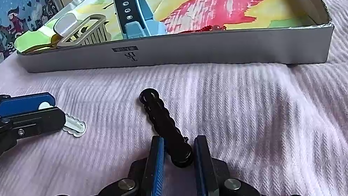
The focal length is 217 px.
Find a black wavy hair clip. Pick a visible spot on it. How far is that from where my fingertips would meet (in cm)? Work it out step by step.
Where the fingertips would meet: pixel (177, 147), depth ≈ 12.9 cm
Black wavy hair clip: pixel (165, 128), depth ≈ 12.3 cm
Ahead = object depth - fingertip depth = 12.3 - 12.9 = -0.6 cm
Right of the fingertips ≈ -0.7 cm
Down from the fingertips ≈ -1.3 cm
Total distance = sqrt(ahead^2 + right^2 + down^2) = sqrt((-0.6)^2 + (-0.7)^2 + (-1.3)^2) = 1.6 cm
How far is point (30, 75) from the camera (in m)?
0.232
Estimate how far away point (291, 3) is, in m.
0.204
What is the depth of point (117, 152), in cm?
12.8
